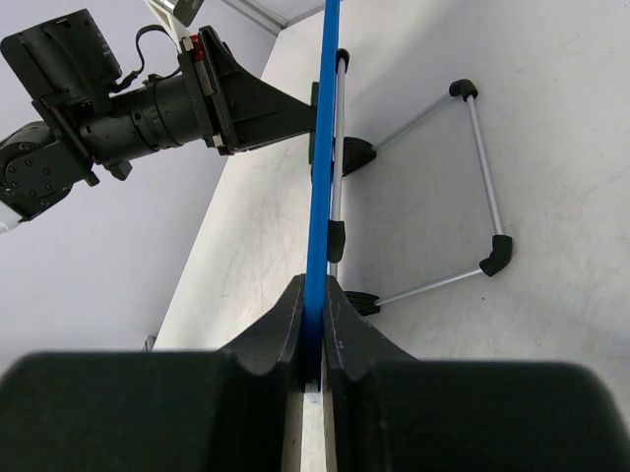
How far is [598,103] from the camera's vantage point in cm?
21.0

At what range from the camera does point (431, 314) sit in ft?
0.842

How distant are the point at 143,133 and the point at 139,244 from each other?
1.697ft

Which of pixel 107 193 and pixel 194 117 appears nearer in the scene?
pixel 194 117

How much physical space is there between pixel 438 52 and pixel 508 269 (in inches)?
8.46

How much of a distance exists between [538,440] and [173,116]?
1.138 feet

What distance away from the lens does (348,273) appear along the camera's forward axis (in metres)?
0.341

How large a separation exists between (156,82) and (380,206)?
0.221 metres

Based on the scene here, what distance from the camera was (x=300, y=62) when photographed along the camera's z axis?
1.986 feet

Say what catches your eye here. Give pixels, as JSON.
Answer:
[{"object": "wire stand", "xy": [482, 147]}]

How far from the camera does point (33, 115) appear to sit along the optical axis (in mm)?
643

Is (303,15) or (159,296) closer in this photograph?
(303,15)

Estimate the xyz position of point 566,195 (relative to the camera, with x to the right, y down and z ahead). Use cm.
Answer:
(13.7, -2.5, 20.9)

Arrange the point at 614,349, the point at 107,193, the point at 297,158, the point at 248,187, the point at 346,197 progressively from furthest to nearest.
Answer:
the point at 107,193, the point at 248,187, the point at 297,158, the point at 346,197, the point at 614,349

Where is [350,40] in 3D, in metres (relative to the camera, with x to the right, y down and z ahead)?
(0.044, -0.255, 0.485)

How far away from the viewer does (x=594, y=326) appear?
0.591 feet

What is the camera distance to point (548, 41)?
248 millimetres

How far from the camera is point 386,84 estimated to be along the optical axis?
0.386 meters
